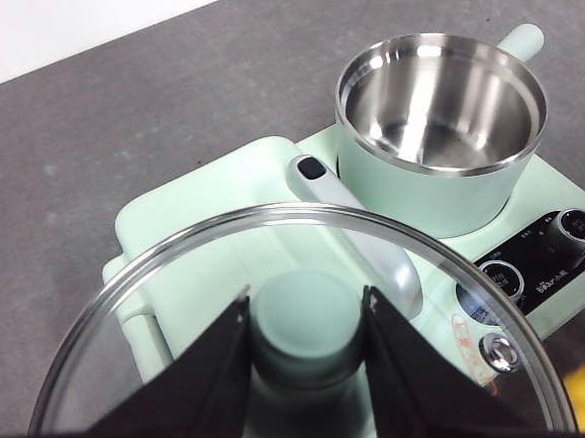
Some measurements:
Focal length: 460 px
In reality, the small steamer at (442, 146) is 5.7 inches wide.
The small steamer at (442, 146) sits 16.4 inches from the camera.
